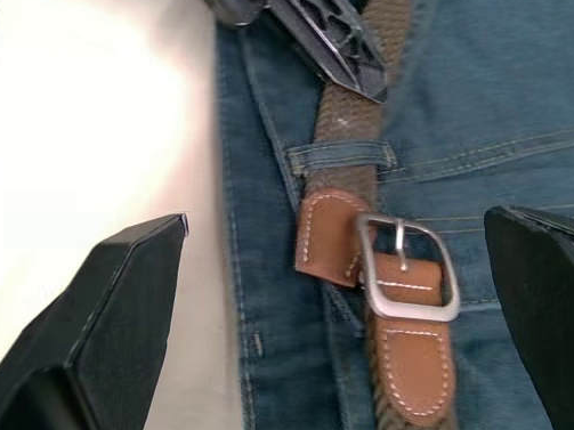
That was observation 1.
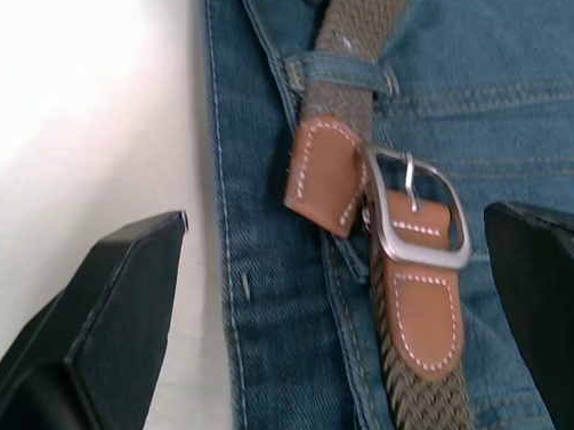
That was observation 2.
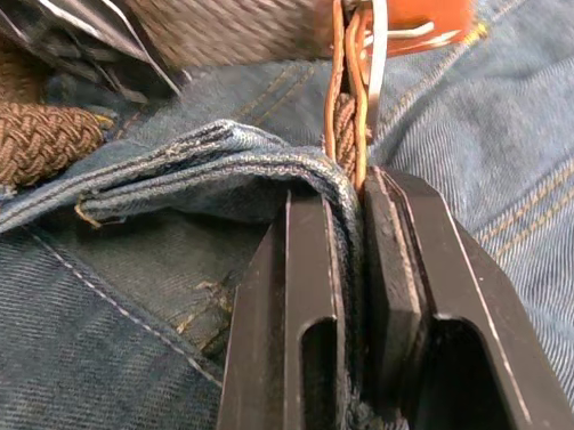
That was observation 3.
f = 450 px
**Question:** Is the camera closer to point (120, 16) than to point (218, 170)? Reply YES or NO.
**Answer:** NO

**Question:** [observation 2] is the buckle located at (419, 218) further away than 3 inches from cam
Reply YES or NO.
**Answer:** YES

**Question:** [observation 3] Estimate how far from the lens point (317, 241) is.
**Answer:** I'd estimate 3 inches.

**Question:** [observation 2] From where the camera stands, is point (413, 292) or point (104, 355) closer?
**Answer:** I'd say point (104, 355).

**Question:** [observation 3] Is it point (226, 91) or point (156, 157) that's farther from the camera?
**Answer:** point (226, 91)

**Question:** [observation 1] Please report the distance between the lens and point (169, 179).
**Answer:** About 7 inches.

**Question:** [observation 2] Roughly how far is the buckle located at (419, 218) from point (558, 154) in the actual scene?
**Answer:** Approximately 3 inches.

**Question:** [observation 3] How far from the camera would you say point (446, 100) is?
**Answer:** Close to 5 inches.

